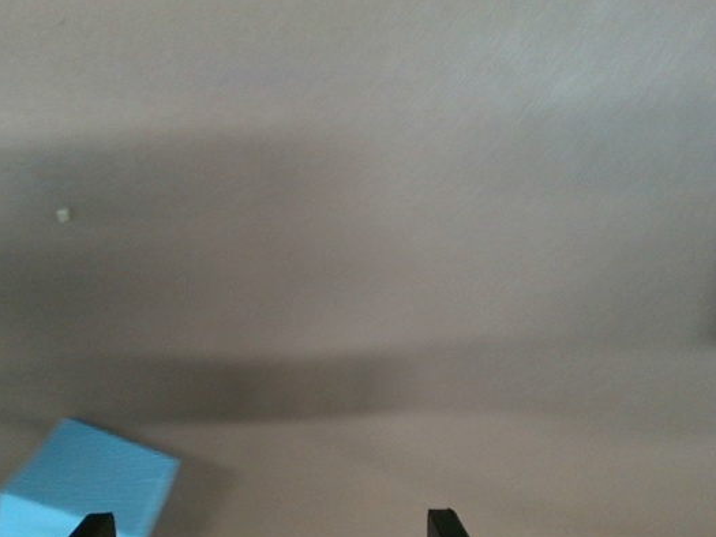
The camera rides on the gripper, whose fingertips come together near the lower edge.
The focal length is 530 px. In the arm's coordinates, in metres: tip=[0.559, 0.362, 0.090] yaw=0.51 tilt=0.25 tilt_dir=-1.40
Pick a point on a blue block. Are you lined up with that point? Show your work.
Blue block: at (83, 472)
Where the gripper would land: (298, 388)
Gap right in the picture ≈ -0.094 m
Gap up in the picture ≈ -0.029 m
Picture right, in the arm's axes = (cos(yaw), sin(yaw)) = (cos(0.51), sin(0.51)) = (0.873, 0.488)
Picture up, in the arm's axes = (-sin(yaw), cos(yaw)) = (-0.488, 0.873)
Move = gap right · picture right + gap up · picture up = -0.094 · (0.873, 0.488) + (-0.029) · (-0.488, 0.873) = (-0.068, -0.071) m
Goal = tip + move = (0.559, 0.362) + (-0.068, -0.071) = (0.491, 0.291) m
Length of the move = √((-0.068)² + (-0.071)²) = 0.098 m
Lined up (within 0.02 m)? 0.098 ≥ 0.02, so no
